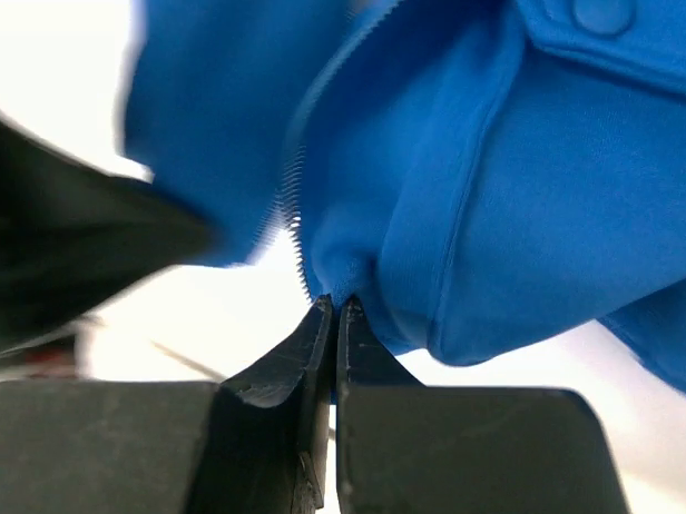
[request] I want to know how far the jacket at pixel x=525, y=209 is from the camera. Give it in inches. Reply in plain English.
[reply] In camera coordinates, the jacket at pixel x=525, y=209 has a depth of 4.8 inches.
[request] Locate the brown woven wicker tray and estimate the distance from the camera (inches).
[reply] The camera can't see the brown woven wicker tray from here.
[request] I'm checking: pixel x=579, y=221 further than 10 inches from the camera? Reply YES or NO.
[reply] NO
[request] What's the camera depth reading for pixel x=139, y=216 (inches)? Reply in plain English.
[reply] Measured from the camera, pixel x=139, y=216 is 6.4 inches away.
